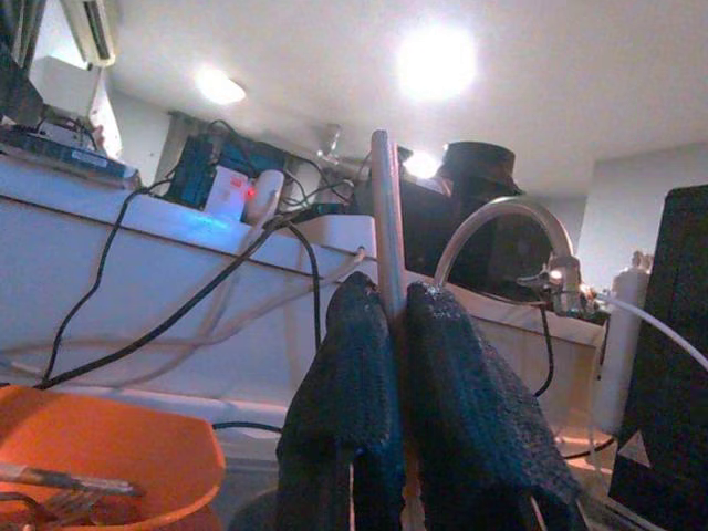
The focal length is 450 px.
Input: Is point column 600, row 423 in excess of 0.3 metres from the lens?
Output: yes
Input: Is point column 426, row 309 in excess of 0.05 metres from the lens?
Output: yes
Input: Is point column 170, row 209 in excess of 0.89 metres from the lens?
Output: no
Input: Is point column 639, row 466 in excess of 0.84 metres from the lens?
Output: no
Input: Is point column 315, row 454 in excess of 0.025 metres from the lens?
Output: yes
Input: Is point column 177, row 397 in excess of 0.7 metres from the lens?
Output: no
